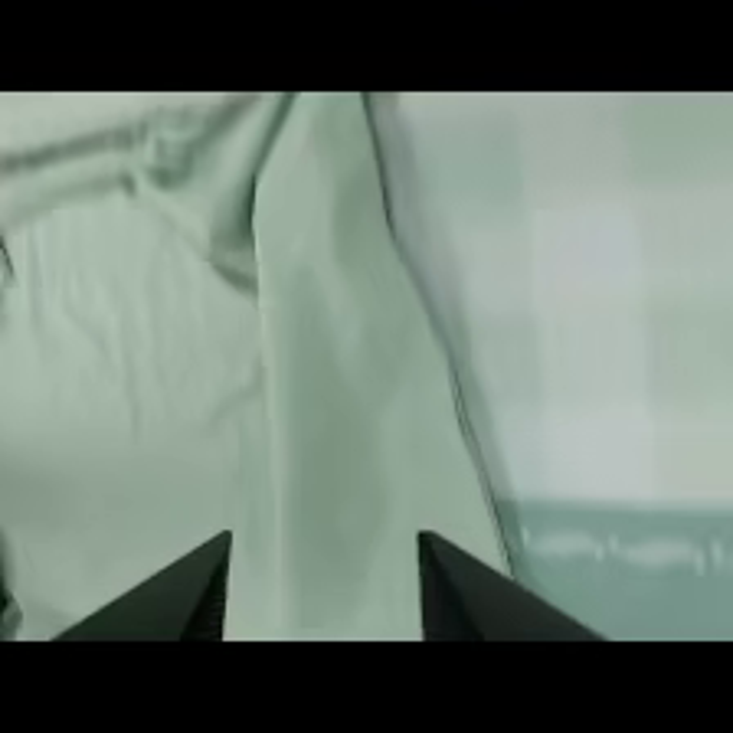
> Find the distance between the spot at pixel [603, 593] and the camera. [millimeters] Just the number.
302
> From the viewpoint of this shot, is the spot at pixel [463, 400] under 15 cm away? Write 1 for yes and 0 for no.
0
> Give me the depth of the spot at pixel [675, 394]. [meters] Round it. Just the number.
0.27
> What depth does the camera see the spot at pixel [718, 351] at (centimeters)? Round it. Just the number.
26
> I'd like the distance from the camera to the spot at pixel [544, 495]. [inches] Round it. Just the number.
12
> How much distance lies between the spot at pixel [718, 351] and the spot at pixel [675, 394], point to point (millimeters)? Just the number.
20
